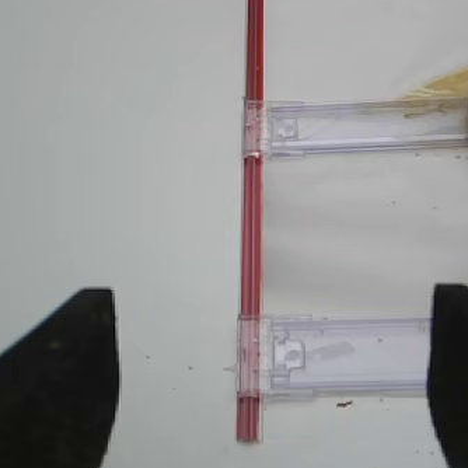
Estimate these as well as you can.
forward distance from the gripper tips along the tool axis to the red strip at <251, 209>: 24.3 cm.
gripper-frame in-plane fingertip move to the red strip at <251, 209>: Left: 0.8 cm; down: 8.5 cm.
